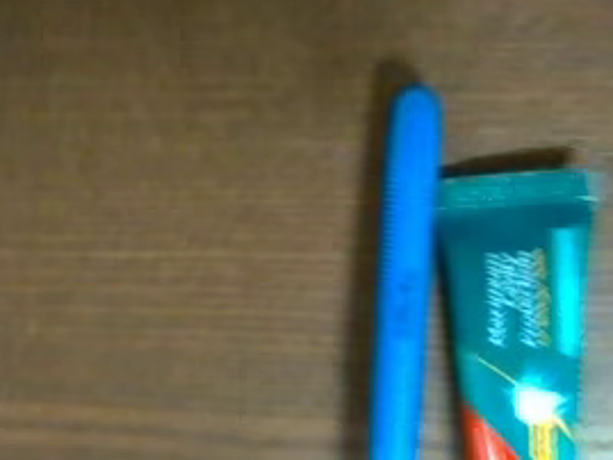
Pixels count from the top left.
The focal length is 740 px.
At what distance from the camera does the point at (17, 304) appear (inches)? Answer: 7.0 inches from the camera.
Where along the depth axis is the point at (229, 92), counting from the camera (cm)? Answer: Somewhere near 16.6 centimeters.
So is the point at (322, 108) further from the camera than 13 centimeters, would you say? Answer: yes
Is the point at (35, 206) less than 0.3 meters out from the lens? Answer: yes
